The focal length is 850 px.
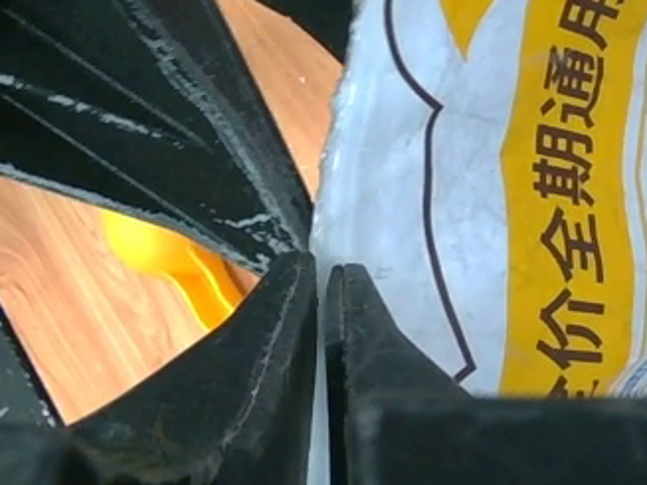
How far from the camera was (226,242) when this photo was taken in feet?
0.544

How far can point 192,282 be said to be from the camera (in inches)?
18.20

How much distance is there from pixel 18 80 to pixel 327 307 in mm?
65

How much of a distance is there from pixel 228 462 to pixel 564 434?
0.134ft

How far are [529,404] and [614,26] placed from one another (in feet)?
0.533

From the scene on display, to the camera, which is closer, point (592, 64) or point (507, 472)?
point (507, 472)

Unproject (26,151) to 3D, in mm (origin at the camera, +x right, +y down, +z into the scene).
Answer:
(-56, -17, 160)

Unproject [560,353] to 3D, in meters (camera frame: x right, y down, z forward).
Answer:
(0.047, 0.022, 0.170)

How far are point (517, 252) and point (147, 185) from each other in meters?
0.073

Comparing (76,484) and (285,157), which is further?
(285,157)

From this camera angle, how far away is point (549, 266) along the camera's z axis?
0.170 meters

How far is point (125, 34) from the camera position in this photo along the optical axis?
140 mm

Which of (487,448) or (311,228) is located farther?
(311,228)

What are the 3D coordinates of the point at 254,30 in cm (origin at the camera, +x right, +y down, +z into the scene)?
(-3.9, -11.9, 47.0)

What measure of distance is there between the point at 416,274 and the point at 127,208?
0.056 m

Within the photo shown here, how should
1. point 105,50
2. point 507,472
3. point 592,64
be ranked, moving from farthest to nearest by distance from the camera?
point 592,64 → point 105,50 → point 507,472

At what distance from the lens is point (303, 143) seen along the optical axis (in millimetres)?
458

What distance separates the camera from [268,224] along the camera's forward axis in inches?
6.24

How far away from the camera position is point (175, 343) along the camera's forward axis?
0.487 meters

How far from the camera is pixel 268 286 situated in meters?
0.130

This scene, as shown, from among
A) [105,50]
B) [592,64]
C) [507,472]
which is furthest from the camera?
[592,64]

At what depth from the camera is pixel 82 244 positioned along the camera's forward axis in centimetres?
51.2

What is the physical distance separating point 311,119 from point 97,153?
29.9 centimetres
